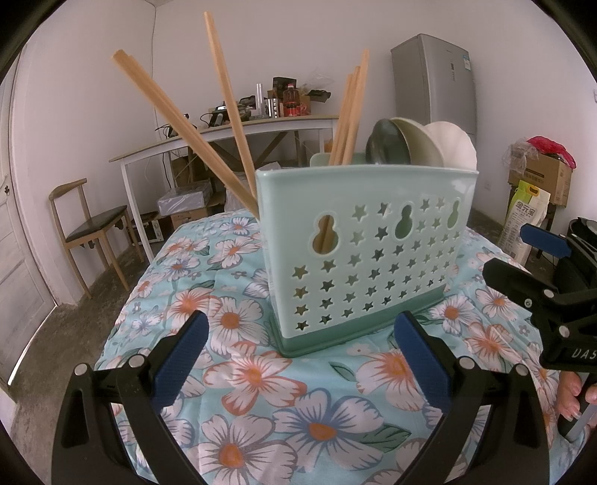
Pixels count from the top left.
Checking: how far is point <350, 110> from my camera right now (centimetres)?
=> 15.1 cm.
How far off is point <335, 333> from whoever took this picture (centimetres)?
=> 17.3 cm.
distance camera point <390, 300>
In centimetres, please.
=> 17.8 cm.
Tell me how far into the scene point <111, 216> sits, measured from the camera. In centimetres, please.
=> 97.6 cm.
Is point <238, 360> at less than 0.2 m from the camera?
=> Yep.
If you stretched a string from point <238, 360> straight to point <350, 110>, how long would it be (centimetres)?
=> 21.2 cm.
